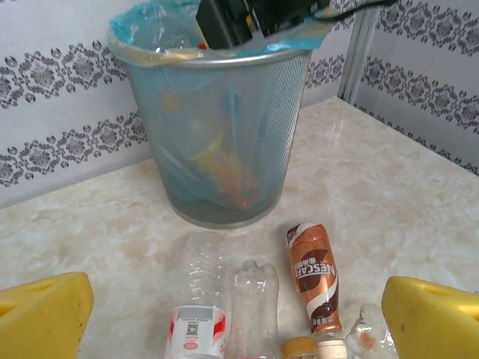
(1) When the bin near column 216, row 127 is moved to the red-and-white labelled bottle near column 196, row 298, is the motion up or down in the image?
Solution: down
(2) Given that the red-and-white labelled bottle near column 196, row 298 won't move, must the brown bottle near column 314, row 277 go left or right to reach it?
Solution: left
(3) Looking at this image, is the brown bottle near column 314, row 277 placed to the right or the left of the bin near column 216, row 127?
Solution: right
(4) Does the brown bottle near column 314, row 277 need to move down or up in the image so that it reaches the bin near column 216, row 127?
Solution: up
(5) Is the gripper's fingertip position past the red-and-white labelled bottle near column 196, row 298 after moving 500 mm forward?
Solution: yes
